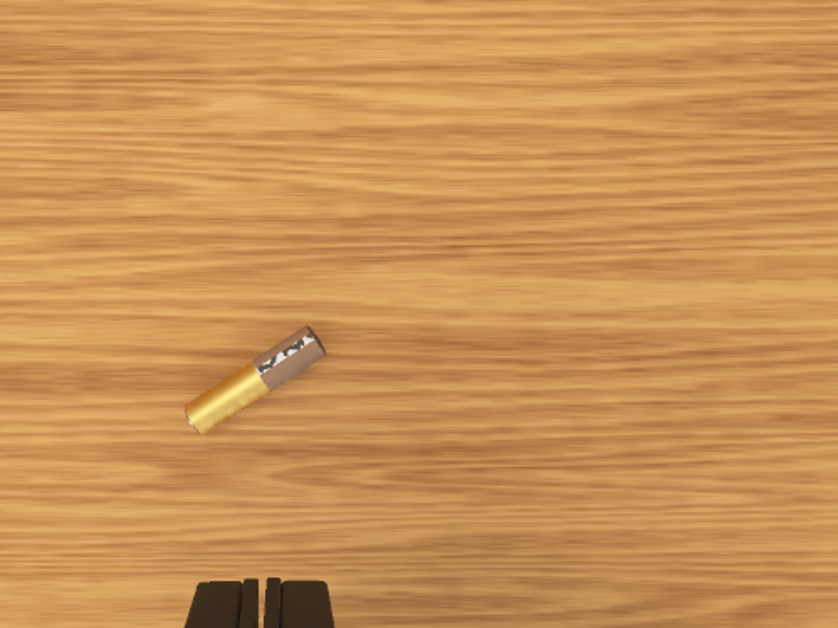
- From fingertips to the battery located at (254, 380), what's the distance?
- Looks like 16.0 cm.
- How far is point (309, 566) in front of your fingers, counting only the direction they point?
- About 16.9 cm along the axis.
